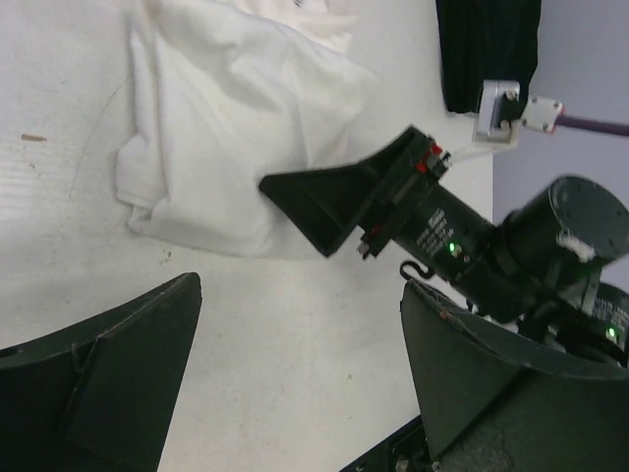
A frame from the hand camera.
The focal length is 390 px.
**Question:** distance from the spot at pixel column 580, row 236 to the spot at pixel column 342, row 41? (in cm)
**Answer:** My estimate is 31.9 cm.

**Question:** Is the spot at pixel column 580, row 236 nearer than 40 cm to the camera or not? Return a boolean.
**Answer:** true

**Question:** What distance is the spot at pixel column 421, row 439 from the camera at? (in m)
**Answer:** Close to 0.547 m.

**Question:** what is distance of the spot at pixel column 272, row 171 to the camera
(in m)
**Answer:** It's 0.328 m away.

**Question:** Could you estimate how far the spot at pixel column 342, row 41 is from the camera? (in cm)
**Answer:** It's about 41.9 cm away.

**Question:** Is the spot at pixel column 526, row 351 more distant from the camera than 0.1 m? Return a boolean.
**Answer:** false

